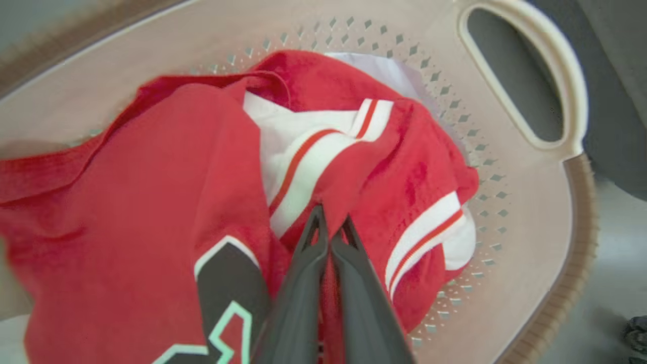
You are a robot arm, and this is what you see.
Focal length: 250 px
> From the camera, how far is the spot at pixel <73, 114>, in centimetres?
12.9cm
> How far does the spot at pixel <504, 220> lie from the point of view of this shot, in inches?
6.3in
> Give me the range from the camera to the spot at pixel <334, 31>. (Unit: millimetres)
189mm
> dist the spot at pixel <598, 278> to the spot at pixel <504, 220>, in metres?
0.289m
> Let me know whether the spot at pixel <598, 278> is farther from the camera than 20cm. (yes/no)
yes
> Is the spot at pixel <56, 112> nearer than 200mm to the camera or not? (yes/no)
yes
